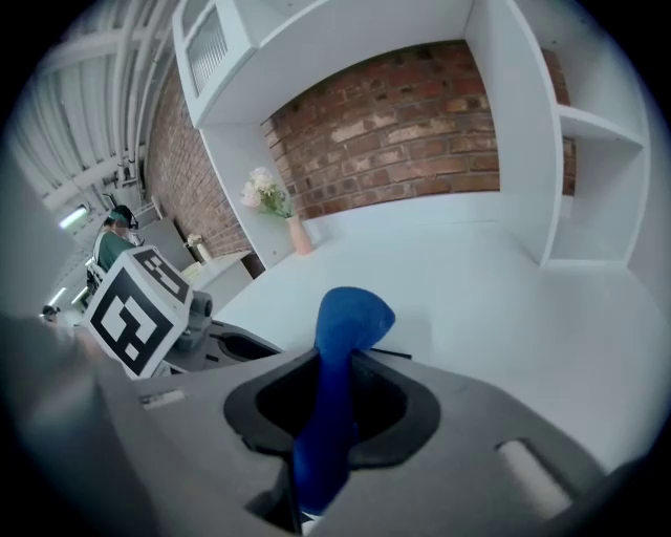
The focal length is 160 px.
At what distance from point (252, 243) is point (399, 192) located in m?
0.514

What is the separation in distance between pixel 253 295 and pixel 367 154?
1.825ft

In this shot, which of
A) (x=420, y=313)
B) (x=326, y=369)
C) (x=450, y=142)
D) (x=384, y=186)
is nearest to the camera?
(x=326, y=369)

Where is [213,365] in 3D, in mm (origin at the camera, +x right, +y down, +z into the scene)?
(-95, 75, 93)

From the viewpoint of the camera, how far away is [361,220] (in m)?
0.515

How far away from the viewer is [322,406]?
86mm

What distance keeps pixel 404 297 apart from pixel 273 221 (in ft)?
1.585

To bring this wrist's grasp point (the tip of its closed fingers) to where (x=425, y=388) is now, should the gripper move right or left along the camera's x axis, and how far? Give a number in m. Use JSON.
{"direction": "right", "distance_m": 0.043}

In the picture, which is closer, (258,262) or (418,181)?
(418,181)

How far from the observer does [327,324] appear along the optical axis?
110 mm

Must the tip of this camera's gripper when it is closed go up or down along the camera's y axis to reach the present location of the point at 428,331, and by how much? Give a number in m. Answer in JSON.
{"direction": "down", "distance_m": 0.024}

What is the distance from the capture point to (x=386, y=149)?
0.415m

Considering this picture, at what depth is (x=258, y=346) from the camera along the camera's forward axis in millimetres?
163

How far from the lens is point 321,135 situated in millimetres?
461

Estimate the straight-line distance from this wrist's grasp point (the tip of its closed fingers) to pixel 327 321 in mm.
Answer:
15

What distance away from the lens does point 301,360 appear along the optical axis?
0.279ft

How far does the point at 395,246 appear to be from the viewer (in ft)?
1.210

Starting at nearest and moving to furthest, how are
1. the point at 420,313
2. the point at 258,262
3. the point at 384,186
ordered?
1. the point at 420,313
2. the point at 384,186
3. the point at 258,262

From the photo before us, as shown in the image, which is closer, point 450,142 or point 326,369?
point 326,369

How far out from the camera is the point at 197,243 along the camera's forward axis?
1.316m

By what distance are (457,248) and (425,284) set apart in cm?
13.9

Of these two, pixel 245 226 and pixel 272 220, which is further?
pixel 272 220

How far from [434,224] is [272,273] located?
0.511 meters

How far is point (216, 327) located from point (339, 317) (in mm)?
142

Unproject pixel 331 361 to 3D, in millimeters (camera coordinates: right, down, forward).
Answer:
(-3, 60, 94)

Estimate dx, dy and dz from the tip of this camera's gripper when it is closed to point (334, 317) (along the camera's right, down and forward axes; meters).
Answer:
(0.006, -0.017, 0.006)

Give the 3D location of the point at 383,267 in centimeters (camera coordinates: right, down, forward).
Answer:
(9.5, -0.1, 31.3)
